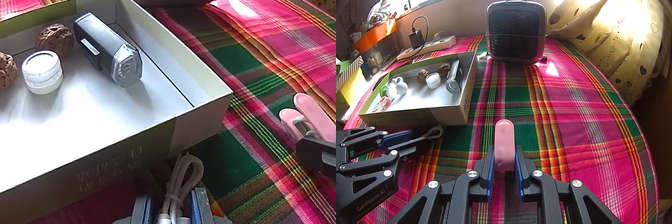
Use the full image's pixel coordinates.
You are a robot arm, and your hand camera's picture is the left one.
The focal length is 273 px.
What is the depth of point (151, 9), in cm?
25.7
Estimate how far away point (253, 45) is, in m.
0.23
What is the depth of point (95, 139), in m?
0.15
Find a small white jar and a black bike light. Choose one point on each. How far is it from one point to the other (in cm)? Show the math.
Small white jar: at (41, 70), depth ≈ 16.0 cm
Black bike light: at (105, 48), depth ≈ 16.7 cm
Offset in the image plane ≈ 4.3 cm
Depth offset = 16.7 - 16.0 = 0.7 cm
Distance = √(offset in the image plane² + depth offset²) = √(4.3² + 0.7²) = 4.4 cm
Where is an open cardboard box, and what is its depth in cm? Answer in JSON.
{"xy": [126, 145], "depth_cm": 11.5}
